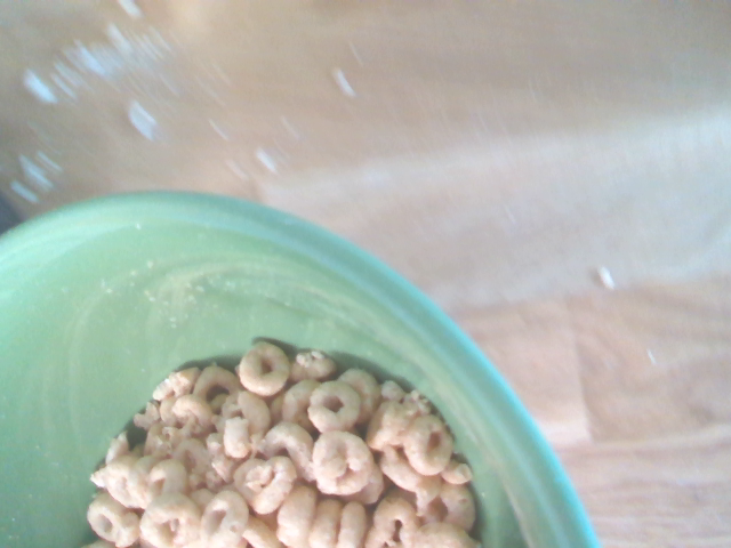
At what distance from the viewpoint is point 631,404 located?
0.24 metres

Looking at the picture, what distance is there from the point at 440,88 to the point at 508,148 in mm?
31

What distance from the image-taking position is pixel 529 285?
0.780ft

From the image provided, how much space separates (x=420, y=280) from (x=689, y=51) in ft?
0.38

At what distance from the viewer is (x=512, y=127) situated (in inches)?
9.26

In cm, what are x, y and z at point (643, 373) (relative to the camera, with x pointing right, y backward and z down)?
(9.3, -23.5, 3.6)

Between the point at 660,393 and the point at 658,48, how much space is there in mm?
114

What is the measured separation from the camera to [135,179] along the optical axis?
246 millimetres

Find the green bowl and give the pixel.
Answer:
[137, 307]

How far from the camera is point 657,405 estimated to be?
235mm

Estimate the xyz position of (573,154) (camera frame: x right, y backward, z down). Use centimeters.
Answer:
(7.0, -23.4, -3.8)

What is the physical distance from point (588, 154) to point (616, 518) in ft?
0.41

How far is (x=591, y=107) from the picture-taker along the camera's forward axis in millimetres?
232

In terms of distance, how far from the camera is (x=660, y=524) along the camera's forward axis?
9.25 inches

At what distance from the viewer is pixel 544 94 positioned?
0.23 m
